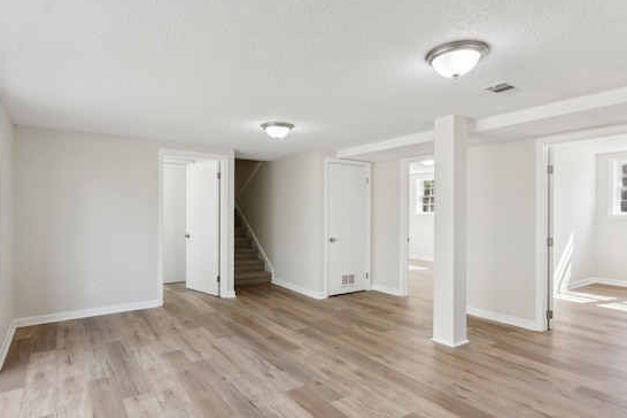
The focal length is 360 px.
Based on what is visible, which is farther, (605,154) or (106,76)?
(605,154)

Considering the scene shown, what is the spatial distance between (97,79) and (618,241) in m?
7.99

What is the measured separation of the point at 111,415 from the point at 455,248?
3.06 m

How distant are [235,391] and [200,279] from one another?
11.3ft

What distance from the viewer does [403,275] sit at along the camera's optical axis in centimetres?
554

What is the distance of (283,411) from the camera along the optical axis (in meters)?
2.25

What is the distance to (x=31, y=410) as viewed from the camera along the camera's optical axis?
221cm

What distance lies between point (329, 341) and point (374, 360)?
580 millimetres

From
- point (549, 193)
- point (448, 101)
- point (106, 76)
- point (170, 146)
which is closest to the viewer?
point (106, 76)

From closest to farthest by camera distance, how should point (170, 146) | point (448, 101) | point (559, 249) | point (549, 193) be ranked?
1. point (448, 101)
2. point (549, 193)
3. point (170, 146)
4. point (559, 249)

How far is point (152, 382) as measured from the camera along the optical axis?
8.57 ft

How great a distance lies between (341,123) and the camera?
12.9 ft

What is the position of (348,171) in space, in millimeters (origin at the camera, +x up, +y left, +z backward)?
(579, -543, -5702)

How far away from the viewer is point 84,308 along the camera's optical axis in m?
4.29

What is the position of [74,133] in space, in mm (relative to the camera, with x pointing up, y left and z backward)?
(900, 2876, -4298)

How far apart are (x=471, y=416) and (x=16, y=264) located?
4.67m

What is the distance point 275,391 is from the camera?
99.0 inches

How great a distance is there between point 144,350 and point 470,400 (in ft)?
8.98

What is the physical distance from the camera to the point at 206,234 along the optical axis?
556 cm

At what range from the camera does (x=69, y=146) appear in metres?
4.27

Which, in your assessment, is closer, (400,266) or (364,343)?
(364,343)

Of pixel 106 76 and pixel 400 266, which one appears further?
pixel 400 266

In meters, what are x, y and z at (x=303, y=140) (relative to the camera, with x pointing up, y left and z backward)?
(0.90, 0.13, -4.82)
